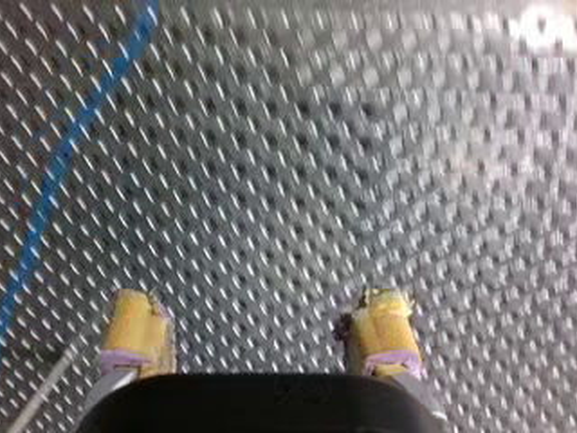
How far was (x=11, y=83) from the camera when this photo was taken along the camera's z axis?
34.8 centimetres

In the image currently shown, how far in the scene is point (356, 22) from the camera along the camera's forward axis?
322 mm

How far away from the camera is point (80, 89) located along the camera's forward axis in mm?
345

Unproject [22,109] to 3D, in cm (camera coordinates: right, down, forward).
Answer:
(-17.5, -7.1, 35.1)

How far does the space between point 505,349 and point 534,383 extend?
3.7 centimetres

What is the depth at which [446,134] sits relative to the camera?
34.2cm

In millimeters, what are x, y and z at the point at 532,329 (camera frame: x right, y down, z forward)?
(169, 79, 388)

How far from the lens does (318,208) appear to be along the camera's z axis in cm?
36.5

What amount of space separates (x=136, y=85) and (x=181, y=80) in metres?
0.031

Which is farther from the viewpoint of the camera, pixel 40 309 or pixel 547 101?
pixel 40 309

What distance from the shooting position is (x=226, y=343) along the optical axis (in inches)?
16.15

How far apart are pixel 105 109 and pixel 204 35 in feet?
0.266

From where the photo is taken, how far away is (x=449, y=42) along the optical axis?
0.323 m

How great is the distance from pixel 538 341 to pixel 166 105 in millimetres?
302

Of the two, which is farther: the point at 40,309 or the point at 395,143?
the point at 40,309

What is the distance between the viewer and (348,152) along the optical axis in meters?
0.350
